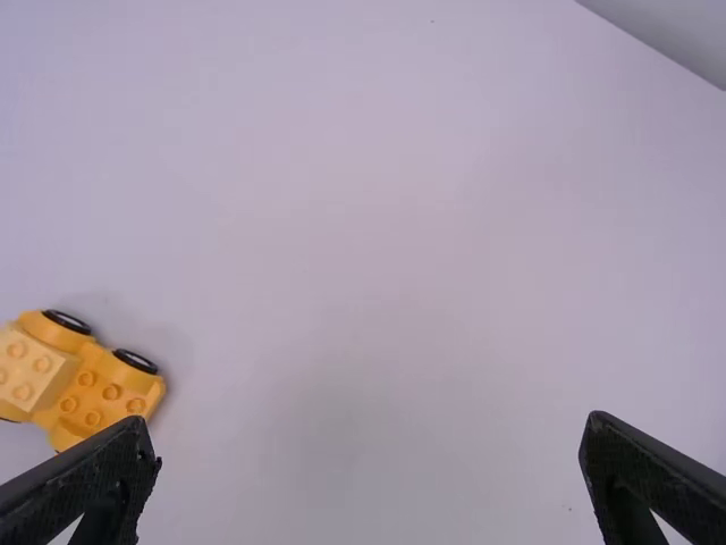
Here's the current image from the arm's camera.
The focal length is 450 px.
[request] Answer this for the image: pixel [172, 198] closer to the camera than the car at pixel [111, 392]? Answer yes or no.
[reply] no
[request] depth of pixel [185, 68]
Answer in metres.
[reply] Approximately 0.32 m.
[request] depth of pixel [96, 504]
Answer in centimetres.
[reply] I'd say 8 cm.
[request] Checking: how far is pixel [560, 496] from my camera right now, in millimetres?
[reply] Roughly 279 mm.
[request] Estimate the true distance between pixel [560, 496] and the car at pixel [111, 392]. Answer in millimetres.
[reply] Close to 278 mm.
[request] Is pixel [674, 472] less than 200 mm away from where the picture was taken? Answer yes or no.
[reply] yes
